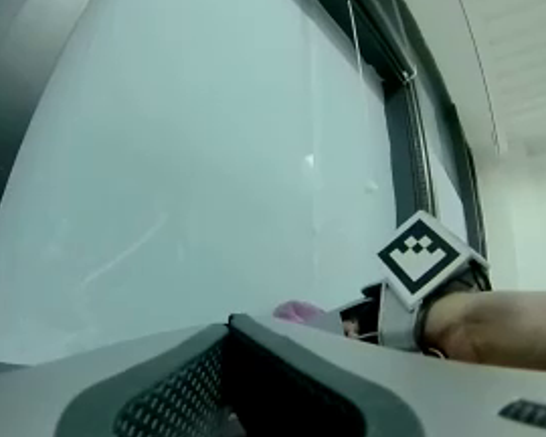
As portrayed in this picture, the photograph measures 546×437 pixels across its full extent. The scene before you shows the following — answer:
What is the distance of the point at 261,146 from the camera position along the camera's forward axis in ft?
1.272

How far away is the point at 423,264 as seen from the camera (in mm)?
250

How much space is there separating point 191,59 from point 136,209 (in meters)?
0.187

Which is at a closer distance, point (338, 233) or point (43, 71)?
point (43, 71)

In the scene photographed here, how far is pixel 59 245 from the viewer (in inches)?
7.46

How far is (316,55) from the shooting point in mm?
556

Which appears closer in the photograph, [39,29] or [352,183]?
[39,29]

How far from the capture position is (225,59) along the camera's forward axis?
1.155 ft

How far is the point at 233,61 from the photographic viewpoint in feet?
1.190

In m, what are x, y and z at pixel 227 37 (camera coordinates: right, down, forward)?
(-0.056, -0.241, 0.359)

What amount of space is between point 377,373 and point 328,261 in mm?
411

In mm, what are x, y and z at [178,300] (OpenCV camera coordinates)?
(-84, 77, 269)

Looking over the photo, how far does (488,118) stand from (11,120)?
3247 mm

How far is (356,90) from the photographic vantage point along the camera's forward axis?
694 millimetres

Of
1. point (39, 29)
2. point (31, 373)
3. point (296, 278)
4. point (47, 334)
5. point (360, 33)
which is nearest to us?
point (31, 373)

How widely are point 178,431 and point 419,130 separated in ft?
2.856

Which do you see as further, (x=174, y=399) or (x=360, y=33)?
(x=360, y=33)

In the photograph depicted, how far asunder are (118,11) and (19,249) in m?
0.243

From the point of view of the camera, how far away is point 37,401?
0.054 m

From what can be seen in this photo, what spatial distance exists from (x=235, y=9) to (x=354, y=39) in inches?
17.87

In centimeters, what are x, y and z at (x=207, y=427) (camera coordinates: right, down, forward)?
(-2.1, 7.4, 9.7)

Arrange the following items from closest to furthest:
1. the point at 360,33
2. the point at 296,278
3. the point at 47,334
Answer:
1. the point at 47,334
2. the point at 296,278
3. the point at 360,33

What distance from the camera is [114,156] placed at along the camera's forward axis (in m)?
0.230
